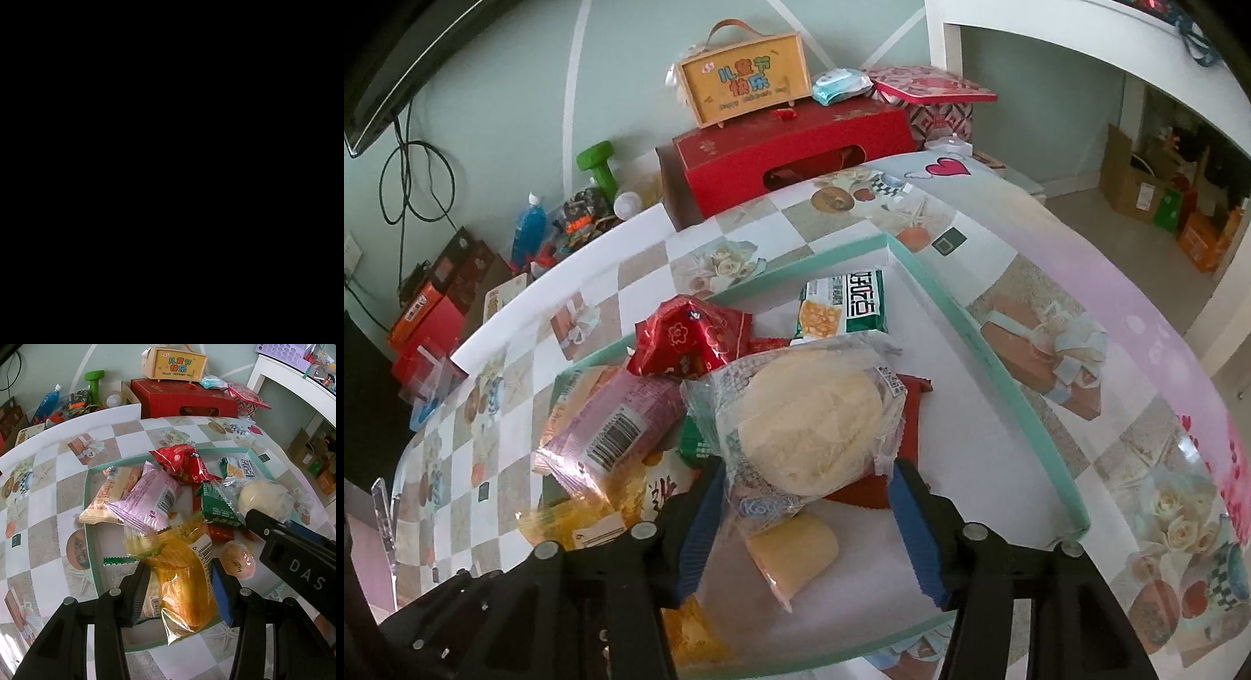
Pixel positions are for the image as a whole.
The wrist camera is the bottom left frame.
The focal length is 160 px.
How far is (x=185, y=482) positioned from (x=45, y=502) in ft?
0.734

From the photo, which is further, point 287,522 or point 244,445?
point 244,445

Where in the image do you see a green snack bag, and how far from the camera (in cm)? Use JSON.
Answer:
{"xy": [218, 507], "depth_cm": 17.0}

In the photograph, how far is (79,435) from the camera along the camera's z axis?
0.276 meters

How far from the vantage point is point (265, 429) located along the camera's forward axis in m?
0.968

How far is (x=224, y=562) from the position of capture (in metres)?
0.158

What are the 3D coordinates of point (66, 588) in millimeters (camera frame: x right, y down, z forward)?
(-124, 89, 147)

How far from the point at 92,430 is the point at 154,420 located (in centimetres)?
14.1

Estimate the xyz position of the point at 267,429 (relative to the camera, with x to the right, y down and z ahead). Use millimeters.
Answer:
(776, -683, 964)

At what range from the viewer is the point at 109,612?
0.060 meters

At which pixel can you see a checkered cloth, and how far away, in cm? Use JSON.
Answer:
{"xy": [44, 504], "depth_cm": 19.7}

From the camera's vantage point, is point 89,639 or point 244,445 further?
point 244,445

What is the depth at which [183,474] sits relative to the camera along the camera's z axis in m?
0.214

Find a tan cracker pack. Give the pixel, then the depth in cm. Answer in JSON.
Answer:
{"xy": [109, 497], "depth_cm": 15.6}

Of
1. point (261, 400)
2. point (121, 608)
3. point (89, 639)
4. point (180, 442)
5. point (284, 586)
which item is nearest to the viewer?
point (121, 608)

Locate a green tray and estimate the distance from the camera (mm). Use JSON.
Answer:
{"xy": [87, 489], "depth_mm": 194}

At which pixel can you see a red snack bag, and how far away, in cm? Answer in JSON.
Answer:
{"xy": [182, 460], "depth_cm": 18.8}

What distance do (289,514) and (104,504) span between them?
0.651 ft

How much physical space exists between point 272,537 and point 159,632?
0.147 meters

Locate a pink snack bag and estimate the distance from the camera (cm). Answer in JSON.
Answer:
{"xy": [151, 501], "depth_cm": 14.3}

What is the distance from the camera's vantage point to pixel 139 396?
395 mm

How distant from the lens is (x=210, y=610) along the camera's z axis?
4.11 inches

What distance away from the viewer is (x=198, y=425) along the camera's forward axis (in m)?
0.330
